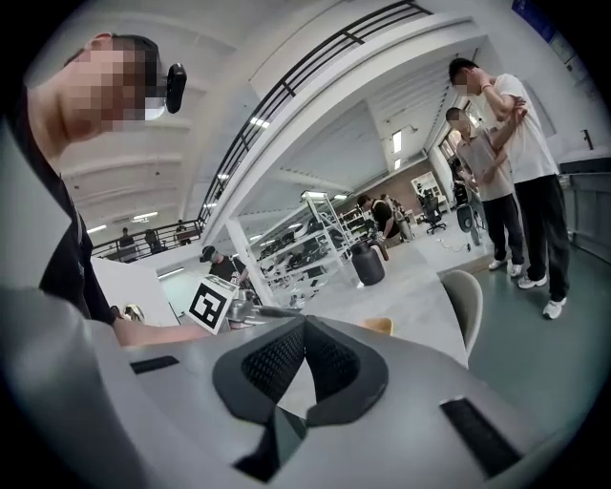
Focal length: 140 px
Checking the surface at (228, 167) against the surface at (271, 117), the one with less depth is the surface at (271, 117).
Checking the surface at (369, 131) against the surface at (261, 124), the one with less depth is the surface at (261, 124).
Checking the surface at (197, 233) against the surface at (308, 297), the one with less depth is the surface at (308, 297).
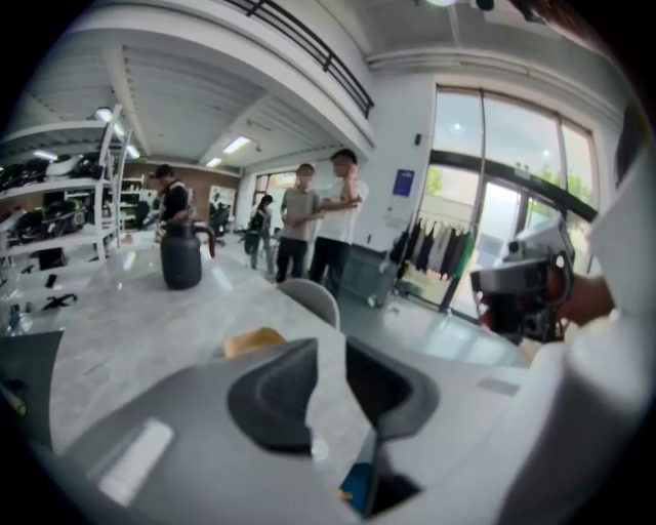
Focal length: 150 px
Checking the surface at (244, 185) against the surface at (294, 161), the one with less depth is the surface at (294, 161).
